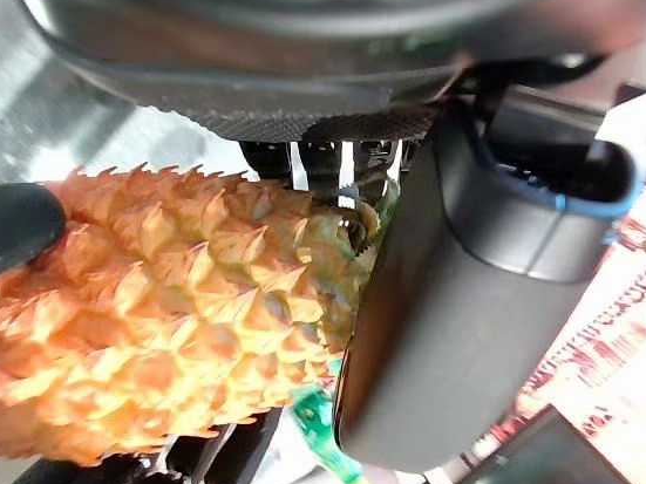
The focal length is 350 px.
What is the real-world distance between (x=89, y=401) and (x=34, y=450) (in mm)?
24

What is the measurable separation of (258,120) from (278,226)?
0.03 meters

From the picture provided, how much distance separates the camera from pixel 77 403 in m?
0.09

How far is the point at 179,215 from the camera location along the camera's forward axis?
92 mm

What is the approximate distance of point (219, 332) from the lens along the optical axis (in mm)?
85

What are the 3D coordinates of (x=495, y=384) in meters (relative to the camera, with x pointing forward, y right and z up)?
(0.059, 0.030, -0.025)

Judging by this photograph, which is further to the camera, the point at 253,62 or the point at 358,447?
the point at 358,447

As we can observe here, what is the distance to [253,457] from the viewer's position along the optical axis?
5.72 inches

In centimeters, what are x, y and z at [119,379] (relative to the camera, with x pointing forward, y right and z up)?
(8.6, -4.7, -3.2)

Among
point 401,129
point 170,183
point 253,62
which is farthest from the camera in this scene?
point 170,183

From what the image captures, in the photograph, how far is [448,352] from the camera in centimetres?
5.7

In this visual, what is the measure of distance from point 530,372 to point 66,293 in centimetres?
10.0

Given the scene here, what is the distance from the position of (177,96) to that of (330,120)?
31 millimetres

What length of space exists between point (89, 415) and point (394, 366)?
0.07 metres

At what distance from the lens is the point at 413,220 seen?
0.186 ft

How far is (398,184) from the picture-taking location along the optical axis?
0.397 ft

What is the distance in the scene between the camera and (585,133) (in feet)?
0.16

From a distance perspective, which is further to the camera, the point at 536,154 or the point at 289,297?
the point at 289,297

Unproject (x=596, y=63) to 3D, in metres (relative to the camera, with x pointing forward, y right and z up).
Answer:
(0.046, 0.037, 0.024)

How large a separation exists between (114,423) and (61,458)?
0.02 metres

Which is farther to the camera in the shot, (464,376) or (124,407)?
(124,407)

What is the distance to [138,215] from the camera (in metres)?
0.09

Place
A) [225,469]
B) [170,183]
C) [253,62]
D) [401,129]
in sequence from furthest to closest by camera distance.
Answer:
[225,469]
[170,183]
[401,129]
[253,62]
